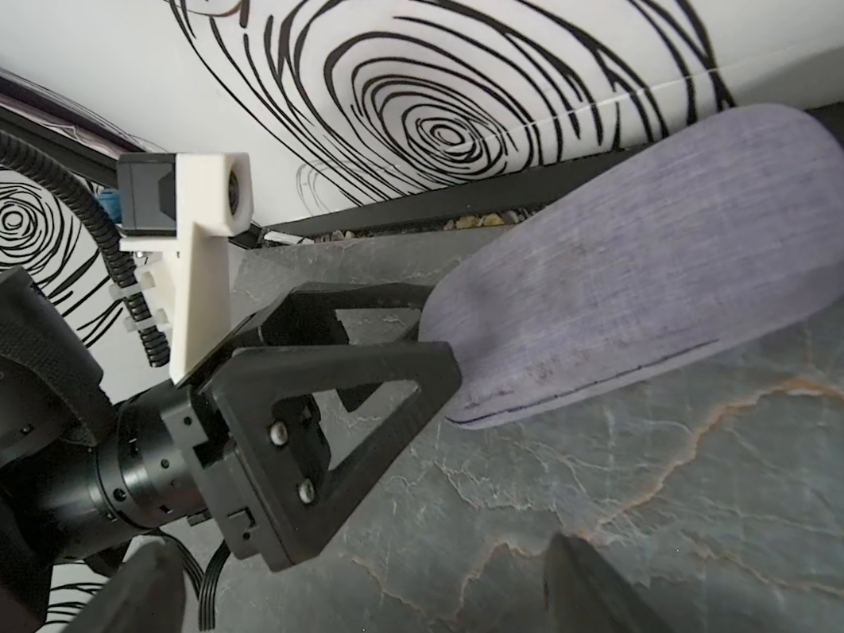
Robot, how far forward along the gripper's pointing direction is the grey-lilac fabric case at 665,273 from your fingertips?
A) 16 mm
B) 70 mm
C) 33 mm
B
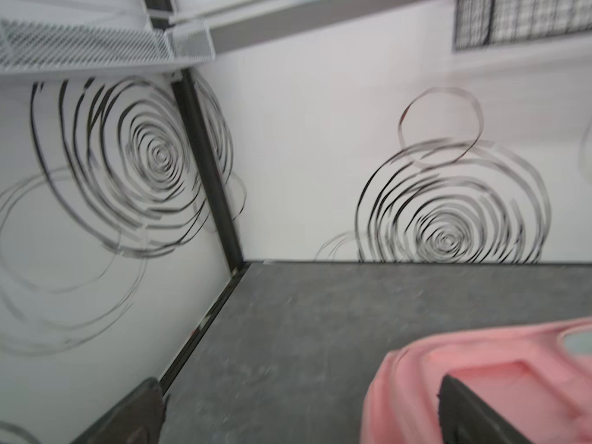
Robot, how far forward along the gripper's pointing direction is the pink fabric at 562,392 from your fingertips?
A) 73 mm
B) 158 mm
A
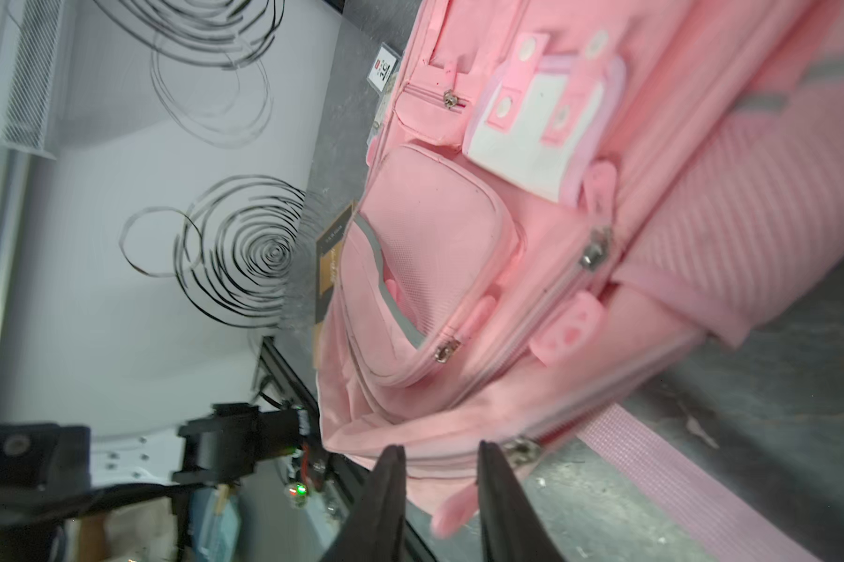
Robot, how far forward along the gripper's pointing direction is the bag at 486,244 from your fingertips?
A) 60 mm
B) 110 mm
B
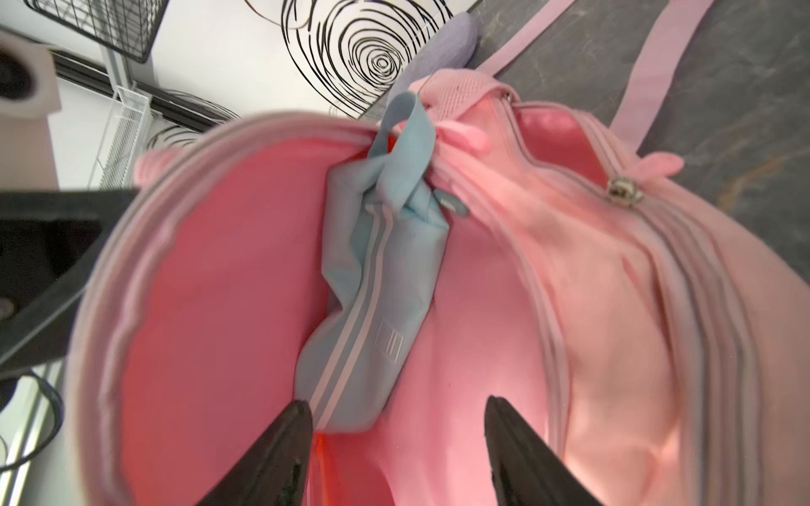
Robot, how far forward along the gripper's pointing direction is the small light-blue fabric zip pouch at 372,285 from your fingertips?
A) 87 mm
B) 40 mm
A
